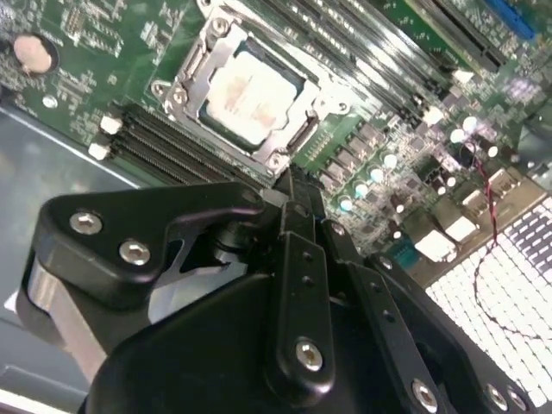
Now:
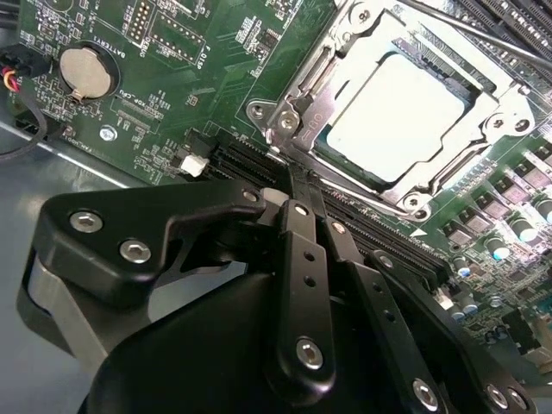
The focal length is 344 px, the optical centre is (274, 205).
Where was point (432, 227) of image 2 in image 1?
hidden
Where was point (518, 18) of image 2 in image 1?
[323, 33]
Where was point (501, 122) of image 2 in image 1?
[323, 102]
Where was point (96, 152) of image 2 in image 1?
[40, 116]
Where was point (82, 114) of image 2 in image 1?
[30, 86]
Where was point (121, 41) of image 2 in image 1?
[60, 34]
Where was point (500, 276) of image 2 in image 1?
[356, 229]
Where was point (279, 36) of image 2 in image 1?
[169, 37]
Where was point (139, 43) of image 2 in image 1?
[73, 36]
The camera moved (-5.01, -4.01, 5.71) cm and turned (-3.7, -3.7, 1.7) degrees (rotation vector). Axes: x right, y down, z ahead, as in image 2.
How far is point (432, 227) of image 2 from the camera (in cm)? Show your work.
Same point in image 1: hidden, so can't triangulate
Depth by eye ≈ 17.2 cm
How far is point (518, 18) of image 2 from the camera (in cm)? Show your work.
Same point in image 1: (323, 33)
Lens distortion: small
Without the rotation = (323, 33) rotated by (3.7, 3.7, -1.7) degrees = (342, 0)
Disparity in x = 342 − 518 = -176 px
Pixels from centre = 342 − 274 = 68 px
Depth = (focal length × move right − pixels from centre × move ahead) ÷ disparity = (344 × (-5.01) − 68 × 5.71) ÷ (-176) = (-1723.44 − 388.28) ÷ (-176) = -2111.72 ÷ (-176) = 12.0 cm
